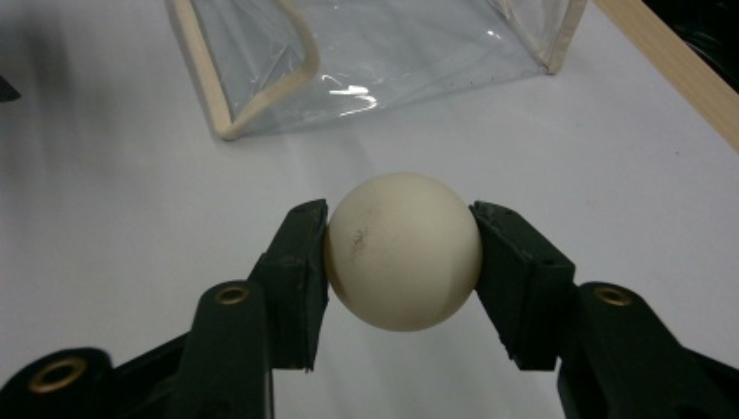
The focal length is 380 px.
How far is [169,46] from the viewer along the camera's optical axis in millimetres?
242

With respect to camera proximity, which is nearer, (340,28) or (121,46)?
(121,46)

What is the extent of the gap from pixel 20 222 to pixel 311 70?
15.7cm

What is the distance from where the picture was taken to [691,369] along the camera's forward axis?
1.95 inches

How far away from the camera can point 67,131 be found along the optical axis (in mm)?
205

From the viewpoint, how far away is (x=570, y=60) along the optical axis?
29.3 centimetres

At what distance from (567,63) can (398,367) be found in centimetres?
25.9

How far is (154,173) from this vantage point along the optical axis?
200 mm

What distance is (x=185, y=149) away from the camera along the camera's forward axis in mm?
210

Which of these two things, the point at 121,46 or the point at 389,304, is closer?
the point at 389,304

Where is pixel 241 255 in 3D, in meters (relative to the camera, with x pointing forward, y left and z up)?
(0.186, 0.063, -0.023)

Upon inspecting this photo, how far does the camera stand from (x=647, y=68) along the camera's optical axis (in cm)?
30.0

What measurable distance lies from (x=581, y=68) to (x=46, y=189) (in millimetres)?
354

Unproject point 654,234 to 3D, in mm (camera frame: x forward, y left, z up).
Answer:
(227, -172, -16)

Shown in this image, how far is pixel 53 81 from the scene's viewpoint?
219mm

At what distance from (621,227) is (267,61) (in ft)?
0.801

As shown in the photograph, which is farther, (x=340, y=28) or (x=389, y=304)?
(x=340, y=28)

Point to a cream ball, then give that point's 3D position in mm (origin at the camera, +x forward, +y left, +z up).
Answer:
(401, 252), at (68, -6, -8)
